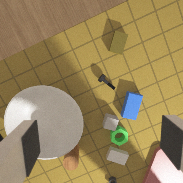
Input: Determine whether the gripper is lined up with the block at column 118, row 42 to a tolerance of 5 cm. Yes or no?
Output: No
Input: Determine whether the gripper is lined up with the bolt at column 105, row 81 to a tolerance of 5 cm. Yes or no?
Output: Yes
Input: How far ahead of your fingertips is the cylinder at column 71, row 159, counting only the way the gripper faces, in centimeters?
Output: 20.9 cm
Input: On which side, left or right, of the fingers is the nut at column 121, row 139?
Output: Right
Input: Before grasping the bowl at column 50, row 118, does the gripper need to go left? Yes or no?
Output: Yes
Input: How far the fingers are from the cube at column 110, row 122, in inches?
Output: 10.7 in
